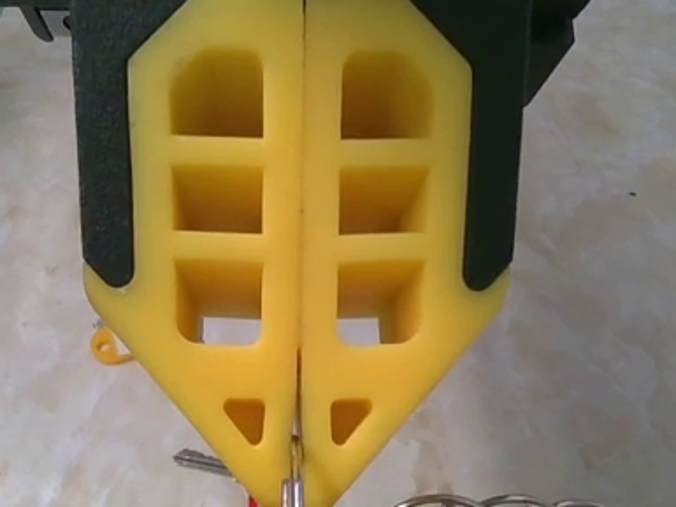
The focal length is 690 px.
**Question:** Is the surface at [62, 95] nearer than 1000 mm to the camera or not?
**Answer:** yes

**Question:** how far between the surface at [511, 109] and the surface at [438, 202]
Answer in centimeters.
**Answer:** 1.4 cm

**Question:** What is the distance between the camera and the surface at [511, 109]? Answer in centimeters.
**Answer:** 8.4 cm

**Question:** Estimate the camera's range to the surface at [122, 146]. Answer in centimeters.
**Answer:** 7.9 cm

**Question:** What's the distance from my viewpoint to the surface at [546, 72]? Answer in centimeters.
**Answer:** 13.3 cm

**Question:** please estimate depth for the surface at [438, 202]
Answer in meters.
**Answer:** 0.083 m

